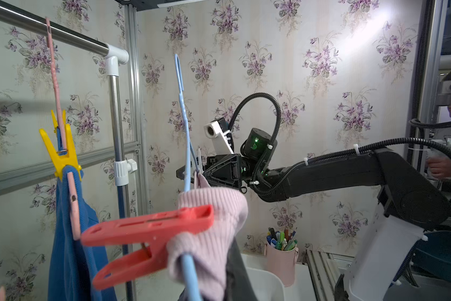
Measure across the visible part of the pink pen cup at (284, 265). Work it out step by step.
Physical size ≈ 8.6 cm
Endpoints: (267, 264), (295, 267)
Size in the image = sqrt((295 - 267)^2 + (267 - 264)^2) = 28 px
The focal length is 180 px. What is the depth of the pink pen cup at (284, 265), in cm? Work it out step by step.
Distance from the camera = focal length * physical size / size in the image = 180 * 8.6 / 28 = 55.3 cm
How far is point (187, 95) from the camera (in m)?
0.780
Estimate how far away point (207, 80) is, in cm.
75.2
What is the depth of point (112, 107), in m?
0.377
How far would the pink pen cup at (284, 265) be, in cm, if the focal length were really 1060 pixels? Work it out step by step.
Distance from the camera = focal length * physical size / size in the image = 1060 * 8.6 / 28 = 325.6 cm
